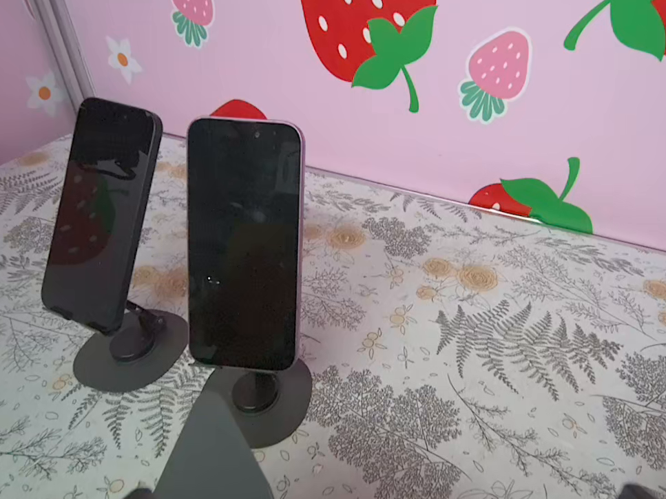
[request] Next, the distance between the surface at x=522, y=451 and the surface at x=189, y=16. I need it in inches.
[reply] Roughly 24.9 inches in a straight line.
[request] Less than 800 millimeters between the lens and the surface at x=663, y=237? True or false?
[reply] true
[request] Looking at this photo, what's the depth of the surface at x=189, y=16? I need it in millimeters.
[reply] Somewhere near 651 millimeters.
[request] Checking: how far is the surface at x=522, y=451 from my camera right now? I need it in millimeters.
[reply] Depth: 306 millimeters.
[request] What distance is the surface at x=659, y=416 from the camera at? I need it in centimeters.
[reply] Close to 31.7 centimeters.
